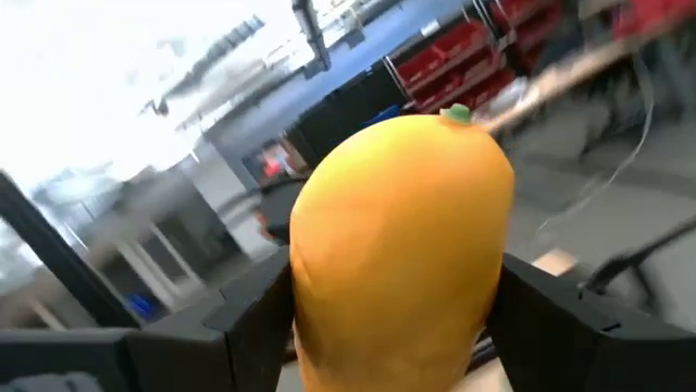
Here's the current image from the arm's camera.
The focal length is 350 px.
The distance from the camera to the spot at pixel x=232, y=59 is 3848 millimeters.
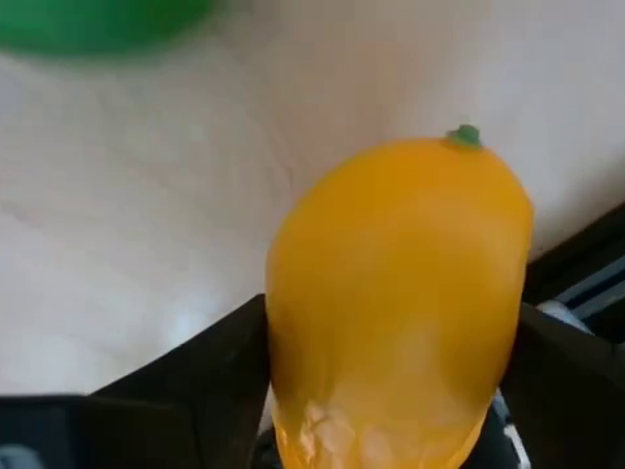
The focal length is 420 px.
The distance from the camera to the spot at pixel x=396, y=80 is 125 millimeters.
